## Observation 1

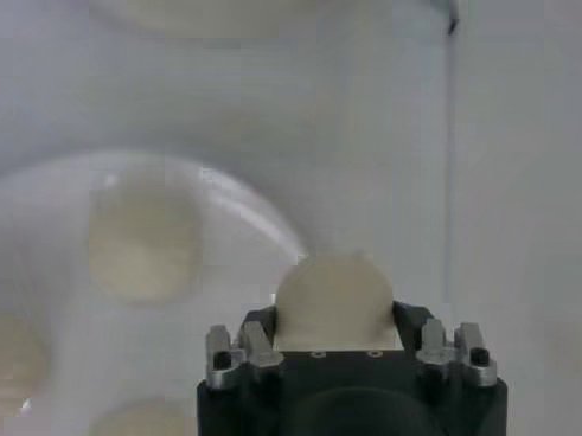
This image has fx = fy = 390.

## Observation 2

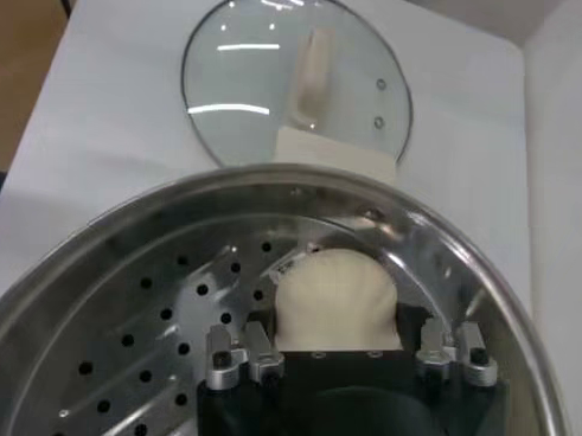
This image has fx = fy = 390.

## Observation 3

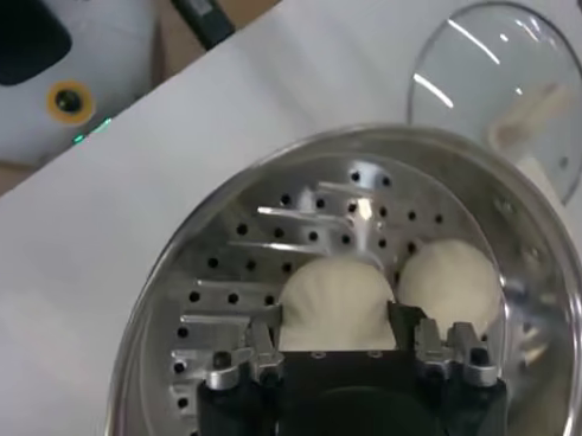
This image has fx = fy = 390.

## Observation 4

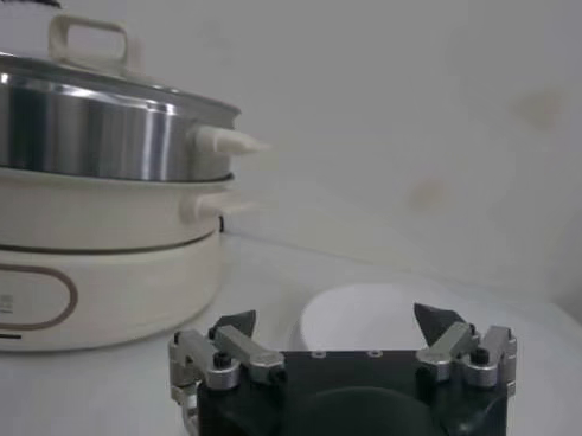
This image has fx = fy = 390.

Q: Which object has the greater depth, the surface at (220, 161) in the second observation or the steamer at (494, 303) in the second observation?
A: surface at (220, 161) in the second observation
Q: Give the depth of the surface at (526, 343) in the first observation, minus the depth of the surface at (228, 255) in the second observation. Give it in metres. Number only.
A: 0.206
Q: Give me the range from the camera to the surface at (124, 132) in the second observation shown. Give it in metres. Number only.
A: 0.428
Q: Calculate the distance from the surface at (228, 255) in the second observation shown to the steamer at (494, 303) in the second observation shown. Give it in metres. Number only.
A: 0.170
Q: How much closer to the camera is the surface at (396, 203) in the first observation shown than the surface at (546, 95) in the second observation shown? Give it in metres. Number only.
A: 0.116
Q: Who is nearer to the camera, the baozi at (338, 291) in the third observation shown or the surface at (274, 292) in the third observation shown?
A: baozi at (338, 291) in the third observation shown
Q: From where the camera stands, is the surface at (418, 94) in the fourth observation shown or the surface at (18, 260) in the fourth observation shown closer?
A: surface at (18, 260) in the fourth observation shown
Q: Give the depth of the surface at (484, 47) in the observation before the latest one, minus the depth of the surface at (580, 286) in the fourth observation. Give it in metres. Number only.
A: -0.161
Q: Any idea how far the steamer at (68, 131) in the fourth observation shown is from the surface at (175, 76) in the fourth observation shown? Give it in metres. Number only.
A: 0.524
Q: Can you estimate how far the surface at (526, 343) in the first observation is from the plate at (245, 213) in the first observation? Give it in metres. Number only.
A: 0.399
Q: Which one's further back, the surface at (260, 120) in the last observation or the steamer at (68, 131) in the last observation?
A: surface at (260, 120) in the last observation
